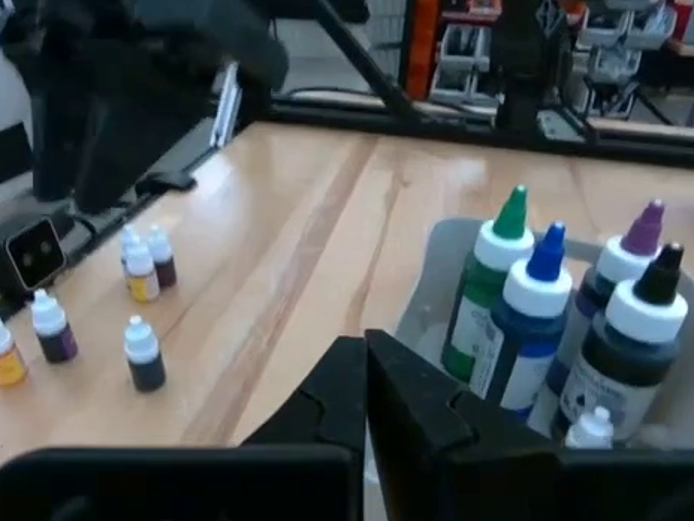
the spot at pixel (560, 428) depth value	261 millimeters
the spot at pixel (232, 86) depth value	627 millimeters
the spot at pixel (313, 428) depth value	62 millimeters
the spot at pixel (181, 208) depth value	467 millimeters
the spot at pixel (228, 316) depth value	336 millimeters
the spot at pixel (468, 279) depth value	266 millimeters
